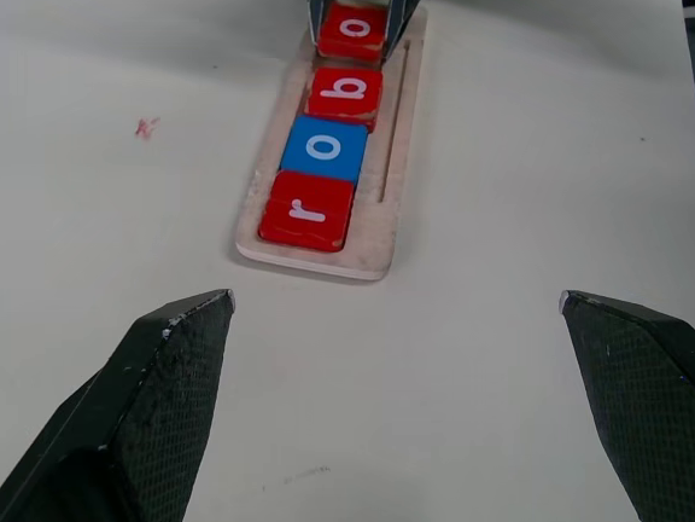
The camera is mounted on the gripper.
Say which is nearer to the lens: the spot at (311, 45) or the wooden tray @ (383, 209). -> wooden tray @ (383, 209)
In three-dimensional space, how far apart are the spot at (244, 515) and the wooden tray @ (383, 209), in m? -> 0.11
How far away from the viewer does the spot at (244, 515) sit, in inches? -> 5
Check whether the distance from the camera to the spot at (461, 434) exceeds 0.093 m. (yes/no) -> yes
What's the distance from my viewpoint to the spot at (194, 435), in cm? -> 8
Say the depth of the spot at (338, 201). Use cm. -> 18
